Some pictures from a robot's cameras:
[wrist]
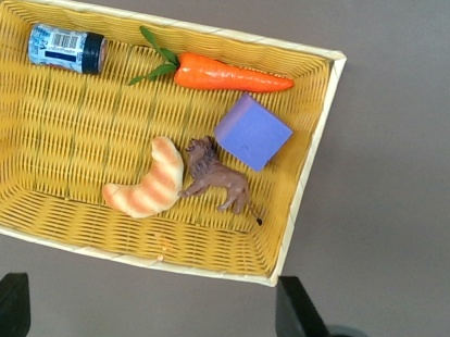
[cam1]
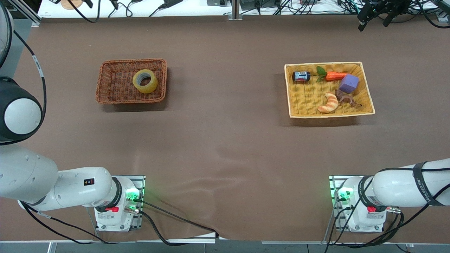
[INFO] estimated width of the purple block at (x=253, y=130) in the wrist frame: 7.5 cm
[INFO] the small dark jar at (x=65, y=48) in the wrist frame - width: 4.2 cm
